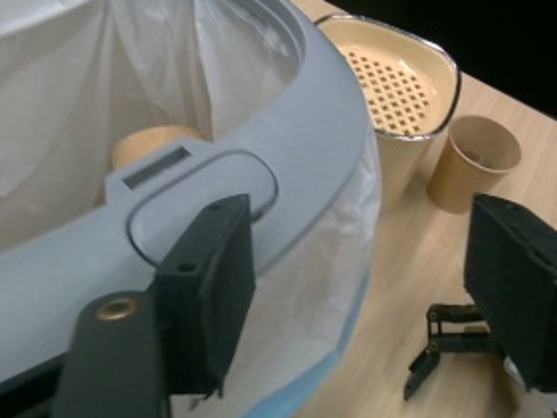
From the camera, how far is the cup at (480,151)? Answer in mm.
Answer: 437 mm.
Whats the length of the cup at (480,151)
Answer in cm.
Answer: It comes to about 9.8 cm.
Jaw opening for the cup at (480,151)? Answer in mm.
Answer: It's about 61 mm across.
